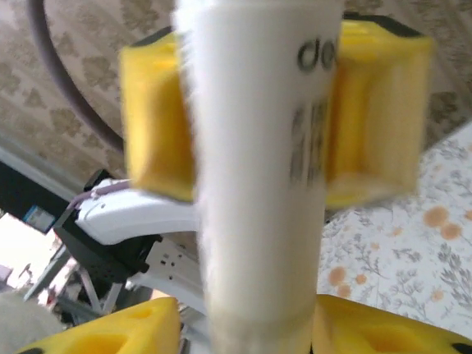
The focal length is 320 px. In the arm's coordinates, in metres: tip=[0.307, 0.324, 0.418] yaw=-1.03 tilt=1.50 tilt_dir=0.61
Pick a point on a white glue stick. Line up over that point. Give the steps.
White glue stick: at (263, 47)
Where the gripper would land: below the picture
Gap right in the picture ≈ 0.053 m
Gap up in the picture ≈ -0.017 m (measured parallel to the ground, though from here the point appears above the landing spot)
Picture right, in the arm's axes = (cos(yaw), sin(yaw)) = (cos(-1.03), sin(-1.03)) = (0.515, -0.857)
Picture up, in the arm's axes = (-sin(yaw), cos(yaw)) = (0.857, 0.515)
Move = gap right × picture right + gap up × picture up = 0.053 × (0.515, -0.857) + (-0.017) × (0.857, 0.515) = (0.013, -0.054) m
Target = tip + move = (0.307, 0.324) + (0.013, -0.054) = (0.320, 0.270) m
Length of the move = √(0.013² + (-0.054)²) = 0.056 m
Lined up to begin with (within 0.02 m)? 0.056 ≥ 0.02, so no
